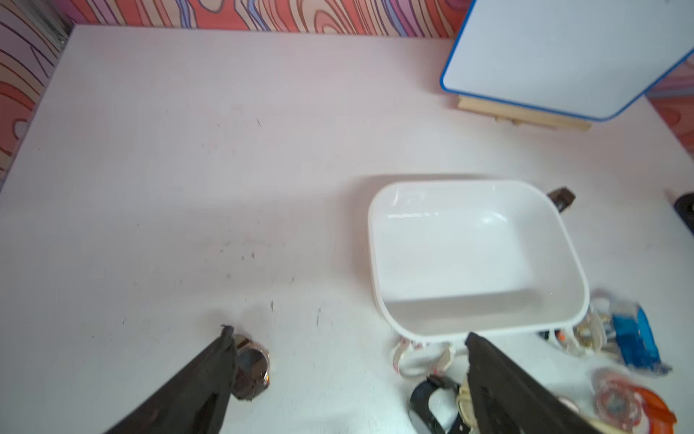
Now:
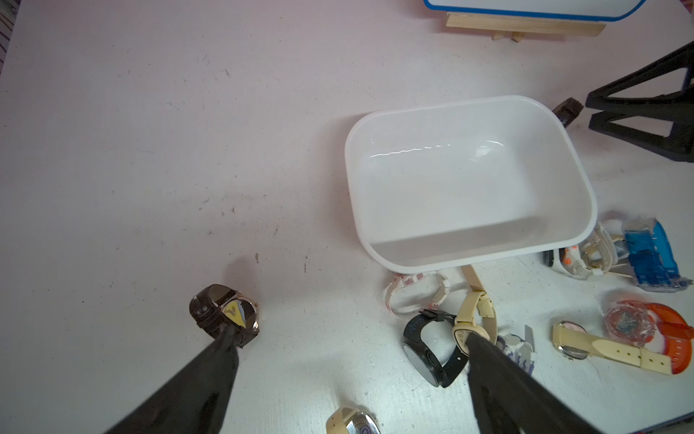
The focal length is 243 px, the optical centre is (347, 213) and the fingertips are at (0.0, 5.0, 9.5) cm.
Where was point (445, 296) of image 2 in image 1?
[450, 362]
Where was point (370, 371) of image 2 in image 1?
[374, 433]
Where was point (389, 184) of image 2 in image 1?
[403, 244]
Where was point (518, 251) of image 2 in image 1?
[519, 327]
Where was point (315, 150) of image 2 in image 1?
[335, 205]
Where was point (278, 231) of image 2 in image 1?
[294, 280]
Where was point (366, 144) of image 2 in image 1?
[387, 206]
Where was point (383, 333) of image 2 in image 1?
[389, 395]
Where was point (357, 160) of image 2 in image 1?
[378, 219]
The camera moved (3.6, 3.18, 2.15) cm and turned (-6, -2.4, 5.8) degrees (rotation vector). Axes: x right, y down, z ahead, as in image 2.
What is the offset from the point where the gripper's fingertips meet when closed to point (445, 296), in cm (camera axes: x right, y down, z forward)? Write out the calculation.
Same point in image 1: (450, 362)
Lens distortion: small, but non-square pixels can throw off triangulation
Depth by eye: about 25.7 cm
Right of the camera: about 10.4 cm
Down from the camera: about 8.3 cm
Offset = (right, down, depth) - fingertips = (10.4, 8.3, 25.7) - (0.0, 5.0, 9.5) = (10.4, 3.3, 16.2) cm
Between the fingers? no
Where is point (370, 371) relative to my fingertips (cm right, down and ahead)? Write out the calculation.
Same point in image 1: (374, 433)
Lens distortion: small
Without the rotation = (374, 433) rotated by (6, 2.4, -5.8) degrees = (401, 388)
Disparity in x = 401 - 370 = 31 px
Pixels from centre = 401 - 347 = 54 px
Depth = (focal length * move right - pixels from centre * move ahead) / disparity = (243 * 3.6 - 54 * 2.15) / 31 = (874.8 - 116.1) / 31 = 758.7 / 31 = 24.5 cm
Right of the camera: about 2.3 cm
Down from the camera: about 14.9 cm
Offset = (right, down, depth) - fingertips = (2.3, 14.9, 24.5) - (0.0, 5.0, 9.5) = (2.3, 9.9, 15.0) cm
Between the fingers? no
